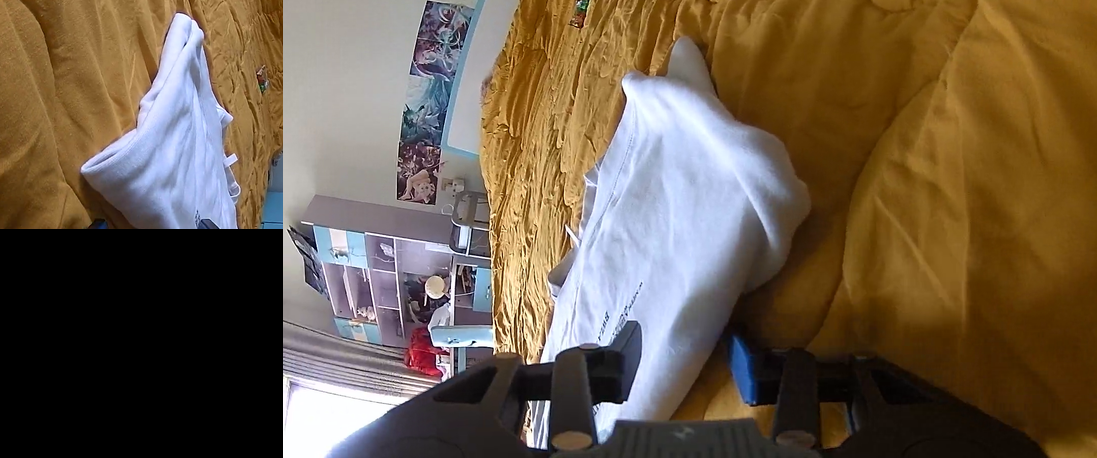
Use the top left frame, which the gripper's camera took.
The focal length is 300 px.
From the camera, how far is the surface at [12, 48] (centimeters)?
~9.3 cm

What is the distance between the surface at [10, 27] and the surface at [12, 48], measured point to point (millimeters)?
~7 mm

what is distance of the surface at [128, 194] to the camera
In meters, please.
~0.137 m

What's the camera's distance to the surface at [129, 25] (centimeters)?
~21.4 cm

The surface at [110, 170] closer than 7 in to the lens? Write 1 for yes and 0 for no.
1

